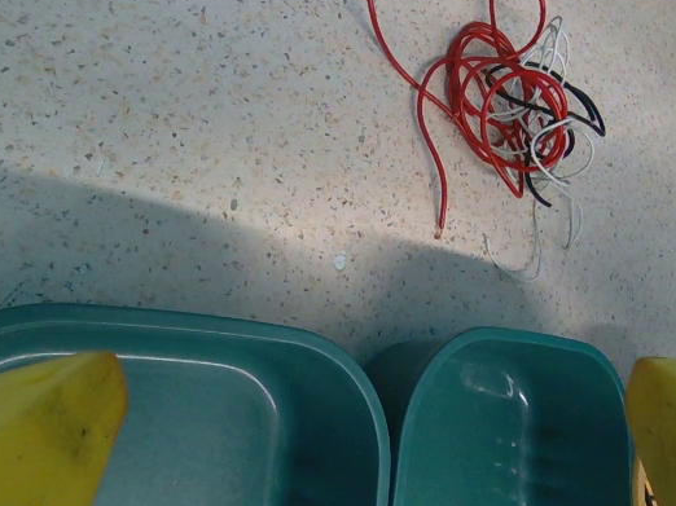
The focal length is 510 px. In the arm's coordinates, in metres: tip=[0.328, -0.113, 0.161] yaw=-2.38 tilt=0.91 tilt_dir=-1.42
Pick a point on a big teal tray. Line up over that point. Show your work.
Big teal tray: at (253, 414)
Where the gripper would land: (177, 344)
Gap right in the picture ≈ 0.038 m
Gap up in the picture ≈ -0.031 m
Picture right, in the arm's axes = (cos(yaw), sin(yaw)) = (cos(-2.38), sin(-2.38)) = (-0.724, -0.690)
Picture up, in the arm's axes = (-sin(yaw), cos(yaw)) = (0.690, -0.724)
Move = gap right * picture right + gap up * picture up = 0.038 * (-0.724, -0.690) + (-0.031) * (0.690, -0.724) = (-0.049, -0.004) m
New position = tip + move = (0.328, -0.113) + (-0.049, -0.004) = (0.279, -0.117) m
Length of the move = sqrt((-0.049)^2 + (-0.004)^2) = 0.049 m
Lined up to begin with (within 0.02 m)? 0.049 >= 0.02, so no
